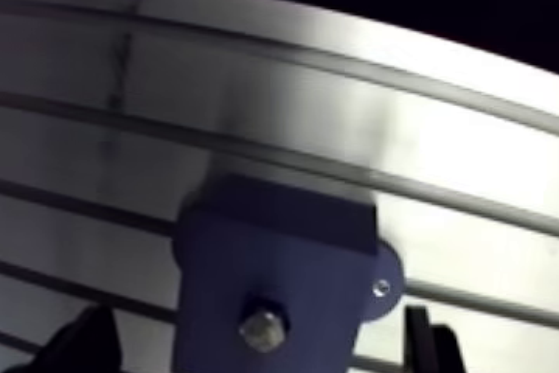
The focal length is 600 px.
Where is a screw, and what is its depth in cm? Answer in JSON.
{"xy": [263, 328], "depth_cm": 22.7}
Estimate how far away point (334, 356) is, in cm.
24.1
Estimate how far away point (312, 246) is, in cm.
22.7
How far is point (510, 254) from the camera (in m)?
0.299
